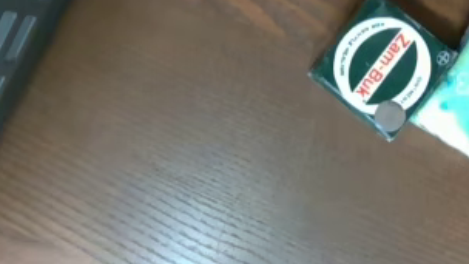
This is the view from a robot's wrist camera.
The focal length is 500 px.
How wide is the dark green box where the fingers would close on it in millimetres? Digits only.
60

